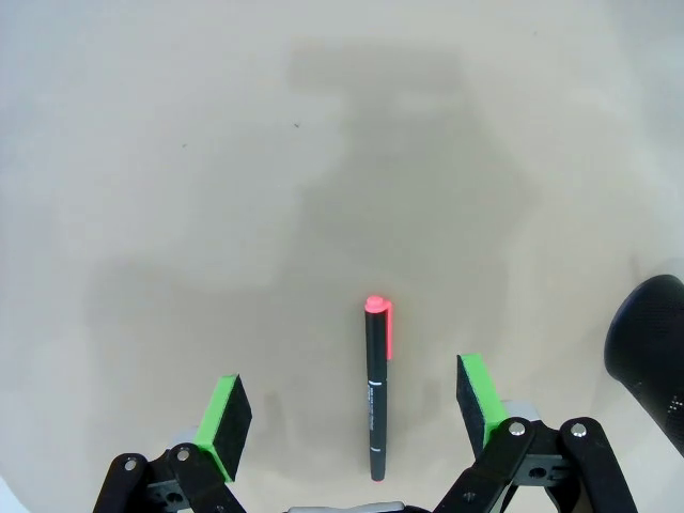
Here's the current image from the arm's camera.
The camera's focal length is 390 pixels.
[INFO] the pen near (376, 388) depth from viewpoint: 20.6 cm
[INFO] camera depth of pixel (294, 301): 20.1 cm
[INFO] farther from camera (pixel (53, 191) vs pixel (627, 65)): Pixel (53, 191)
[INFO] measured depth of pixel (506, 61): 16.0 cm
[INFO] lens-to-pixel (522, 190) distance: 18.0 cm
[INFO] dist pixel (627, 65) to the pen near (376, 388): 23.4 cm
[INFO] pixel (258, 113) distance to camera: 17.1 cm
